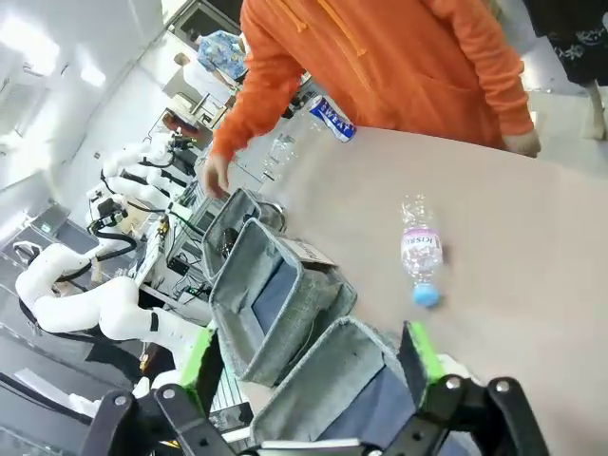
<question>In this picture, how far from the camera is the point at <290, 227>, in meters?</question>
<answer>0.825</answer>
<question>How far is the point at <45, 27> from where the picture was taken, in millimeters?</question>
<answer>1971</answer>
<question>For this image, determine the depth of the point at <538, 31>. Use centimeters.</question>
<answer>88.3</answer>
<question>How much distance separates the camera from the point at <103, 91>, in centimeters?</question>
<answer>425.9</answer>
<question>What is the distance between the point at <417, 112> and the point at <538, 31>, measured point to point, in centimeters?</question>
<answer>80.9</answer>
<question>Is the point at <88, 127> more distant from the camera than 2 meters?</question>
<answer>yes</answer>
